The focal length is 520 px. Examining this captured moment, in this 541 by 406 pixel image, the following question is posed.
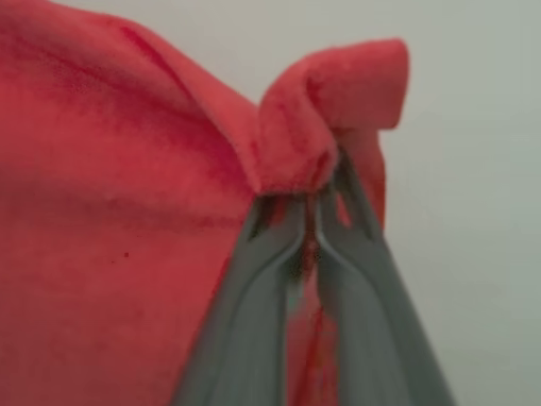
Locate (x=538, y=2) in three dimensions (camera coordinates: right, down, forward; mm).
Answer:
(121, -90, 218)

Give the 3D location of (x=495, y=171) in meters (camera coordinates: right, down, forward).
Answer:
(0.111, -0.015, 0.252)

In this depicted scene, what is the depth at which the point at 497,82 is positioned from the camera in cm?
23.5

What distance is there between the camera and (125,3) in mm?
255

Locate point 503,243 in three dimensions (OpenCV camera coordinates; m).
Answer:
(0.120, 0.021, 0.266)

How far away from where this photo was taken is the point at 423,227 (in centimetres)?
27.1

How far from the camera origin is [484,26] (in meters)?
0.23

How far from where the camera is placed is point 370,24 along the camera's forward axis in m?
0.23

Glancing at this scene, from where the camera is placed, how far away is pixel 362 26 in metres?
0.24

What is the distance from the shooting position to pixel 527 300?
0.906ft

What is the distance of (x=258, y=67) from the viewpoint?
25.4 cm

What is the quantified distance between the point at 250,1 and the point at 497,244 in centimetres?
17.6

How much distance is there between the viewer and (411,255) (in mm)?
278

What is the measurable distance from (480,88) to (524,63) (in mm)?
23
